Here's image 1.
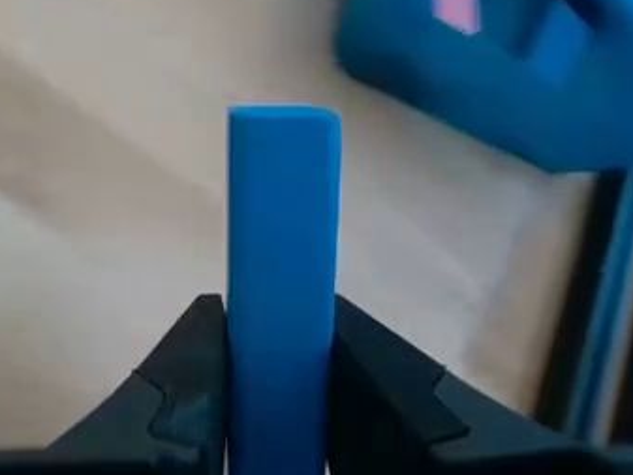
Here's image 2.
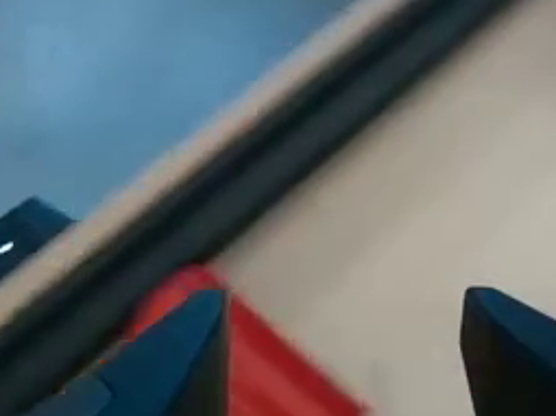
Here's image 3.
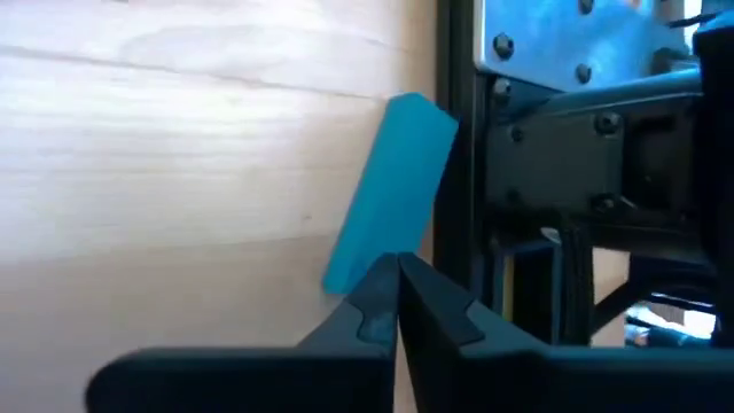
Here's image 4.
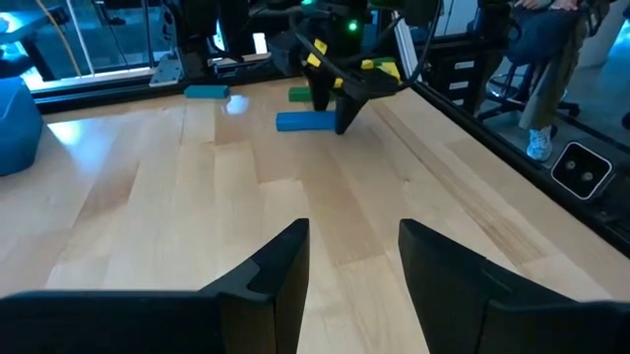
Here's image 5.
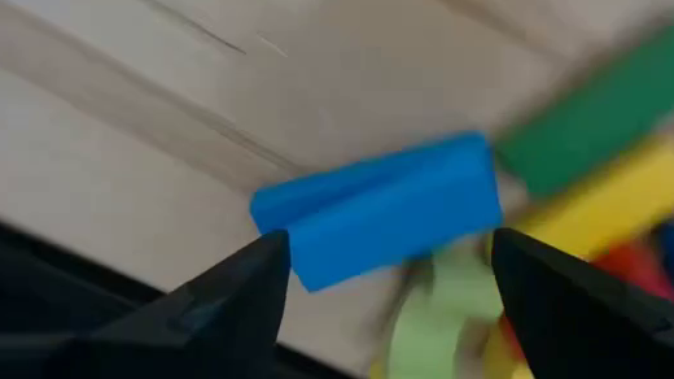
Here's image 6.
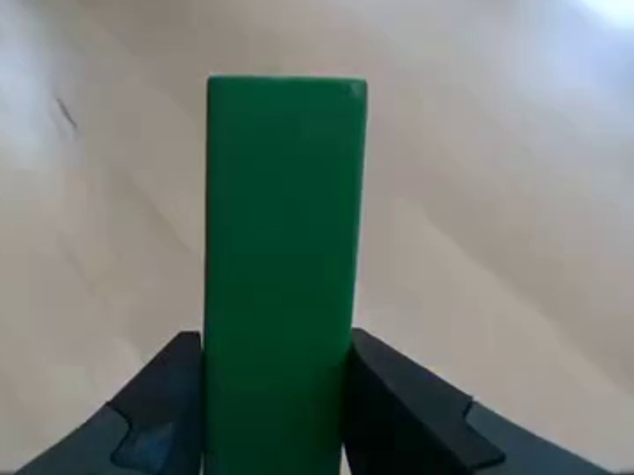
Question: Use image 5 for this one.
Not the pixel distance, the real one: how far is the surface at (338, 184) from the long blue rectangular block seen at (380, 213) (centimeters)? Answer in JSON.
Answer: {"result_cm": 2}

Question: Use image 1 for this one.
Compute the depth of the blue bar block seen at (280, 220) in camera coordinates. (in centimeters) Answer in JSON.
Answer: {"result_cm": 8}

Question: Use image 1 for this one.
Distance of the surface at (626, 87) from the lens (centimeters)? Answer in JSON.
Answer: {"result_cm": 36}

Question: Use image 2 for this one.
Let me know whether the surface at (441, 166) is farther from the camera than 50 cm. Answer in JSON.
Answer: {"result": false}

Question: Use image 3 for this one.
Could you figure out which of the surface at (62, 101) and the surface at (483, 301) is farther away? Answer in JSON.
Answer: {"result": "surface at (483, 301)"}

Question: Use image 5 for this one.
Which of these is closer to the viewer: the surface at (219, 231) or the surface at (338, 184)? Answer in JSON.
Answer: {"result": "surface at (338, 184)"}

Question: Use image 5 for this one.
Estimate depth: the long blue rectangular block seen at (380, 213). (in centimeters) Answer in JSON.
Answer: {"result_cm": 14}

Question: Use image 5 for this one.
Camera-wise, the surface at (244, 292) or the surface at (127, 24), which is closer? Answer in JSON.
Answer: {"result": "surface at (244, 292)"}

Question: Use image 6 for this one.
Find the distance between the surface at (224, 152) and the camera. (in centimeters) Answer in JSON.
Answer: {"result_cm": 9}

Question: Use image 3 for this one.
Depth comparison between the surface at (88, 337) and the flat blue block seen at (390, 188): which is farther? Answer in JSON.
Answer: {"result": "flat blue block seen at (390, 188)"}

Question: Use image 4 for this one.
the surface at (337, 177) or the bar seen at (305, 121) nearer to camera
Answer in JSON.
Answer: {"result": "surface at (337, 177)"}

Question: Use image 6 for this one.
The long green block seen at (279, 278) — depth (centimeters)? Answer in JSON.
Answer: {"result_cm": 9}

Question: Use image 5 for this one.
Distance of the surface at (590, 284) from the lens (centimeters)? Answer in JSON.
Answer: {"result_cm": 7}

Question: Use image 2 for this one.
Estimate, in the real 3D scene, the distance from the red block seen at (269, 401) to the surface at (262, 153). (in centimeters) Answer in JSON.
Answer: {"result_cm": 7}

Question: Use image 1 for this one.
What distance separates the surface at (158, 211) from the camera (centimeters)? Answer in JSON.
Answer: {"result_cm": 23}

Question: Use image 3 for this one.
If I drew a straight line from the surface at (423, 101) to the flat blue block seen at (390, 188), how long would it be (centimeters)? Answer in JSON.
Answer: {"result_cm": 3}

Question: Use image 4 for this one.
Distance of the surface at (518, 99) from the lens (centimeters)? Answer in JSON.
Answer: {"result_cm": 197}

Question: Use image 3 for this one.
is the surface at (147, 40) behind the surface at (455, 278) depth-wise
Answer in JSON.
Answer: {"result": false}

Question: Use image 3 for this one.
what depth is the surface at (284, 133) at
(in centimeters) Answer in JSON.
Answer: {"result_cm": 12}

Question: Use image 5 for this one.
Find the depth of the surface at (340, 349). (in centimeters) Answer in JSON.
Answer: {"result_cm": 21}

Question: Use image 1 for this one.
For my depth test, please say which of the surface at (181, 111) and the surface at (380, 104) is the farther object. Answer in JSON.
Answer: {"result": "surface at (380, 104)"}

